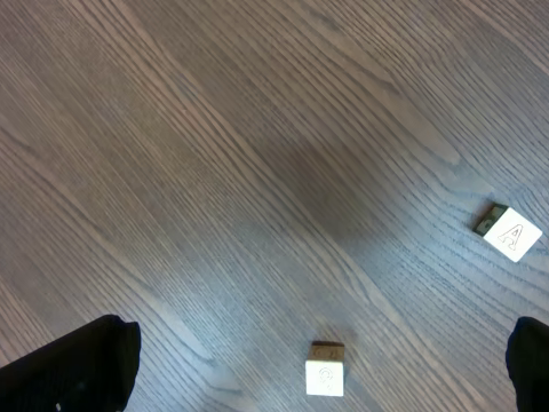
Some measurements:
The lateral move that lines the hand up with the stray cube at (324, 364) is 0.5in right.
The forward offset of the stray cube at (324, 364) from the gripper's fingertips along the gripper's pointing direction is 5.6in.
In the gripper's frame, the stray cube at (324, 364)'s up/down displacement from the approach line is 6.9in down.
